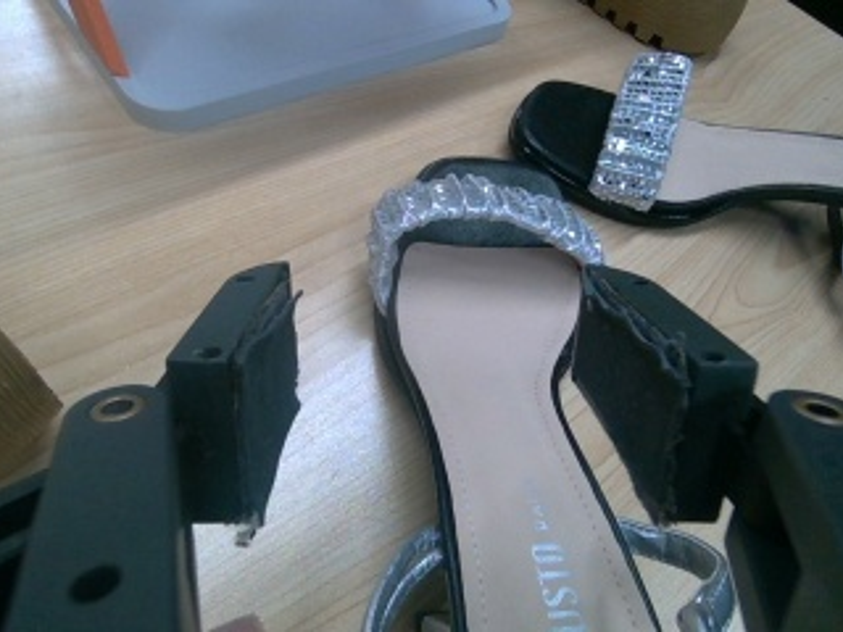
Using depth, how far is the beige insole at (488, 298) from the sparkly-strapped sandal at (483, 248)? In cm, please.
Roughly 2.5 cm.

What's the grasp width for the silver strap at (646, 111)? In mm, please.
Roughly 29 mm.

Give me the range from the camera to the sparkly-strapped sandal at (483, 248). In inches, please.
Roughly 9.5 in.

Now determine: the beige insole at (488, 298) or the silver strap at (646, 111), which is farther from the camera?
The silver strap.

